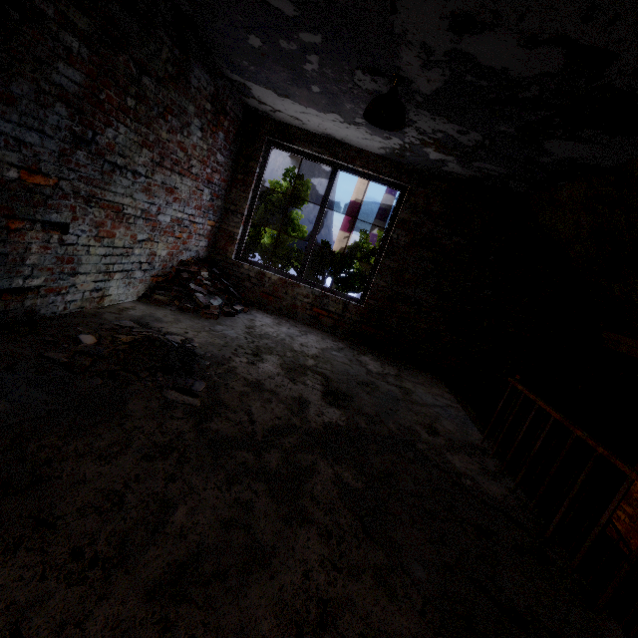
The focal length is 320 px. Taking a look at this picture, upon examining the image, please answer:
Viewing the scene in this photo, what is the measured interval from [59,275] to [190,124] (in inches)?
97.4

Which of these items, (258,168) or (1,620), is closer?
(1,620)

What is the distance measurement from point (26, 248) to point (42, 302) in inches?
21.5

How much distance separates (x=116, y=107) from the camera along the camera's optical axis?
9.65 ft

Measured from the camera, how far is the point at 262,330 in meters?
4.84

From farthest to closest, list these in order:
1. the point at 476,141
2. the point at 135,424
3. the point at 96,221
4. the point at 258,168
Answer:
the point at 258,168, the point at 476,141, the point at 96,221, the point at 135,424

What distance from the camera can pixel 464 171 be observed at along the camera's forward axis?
481cm

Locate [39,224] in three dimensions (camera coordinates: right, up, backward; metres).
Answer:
(-2.31, 0.78, -2.63)

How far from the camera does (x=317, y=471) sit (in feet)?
7.35

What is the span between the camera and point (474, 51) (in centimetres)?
242

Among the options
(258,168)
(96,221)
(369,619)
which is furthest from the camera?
(258,168)

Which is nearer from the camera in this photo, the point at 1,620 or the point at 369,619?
the point at 1,620

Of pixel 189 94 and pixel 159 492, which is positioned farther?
pixel 189 94

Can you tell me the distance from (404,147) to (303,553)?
4989 millimetres

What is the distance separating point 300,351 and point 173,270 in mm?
2277

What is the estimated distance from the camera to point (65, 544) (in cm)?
130

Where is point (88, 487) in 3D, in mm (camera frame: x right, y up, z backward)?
(-1128, -826, -1559)

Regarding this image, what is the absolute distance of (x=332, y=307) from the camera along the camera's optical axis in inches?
233

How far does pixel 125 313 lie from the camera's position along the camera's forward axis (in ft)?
12.1

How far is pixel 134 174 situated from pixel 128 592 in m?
3.65

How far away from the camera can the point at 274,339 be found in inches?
182

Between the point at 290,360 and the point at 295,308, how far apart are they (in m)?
2.07

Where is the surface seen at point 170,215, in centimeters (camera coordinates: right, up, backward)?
(-201, 140, -434)
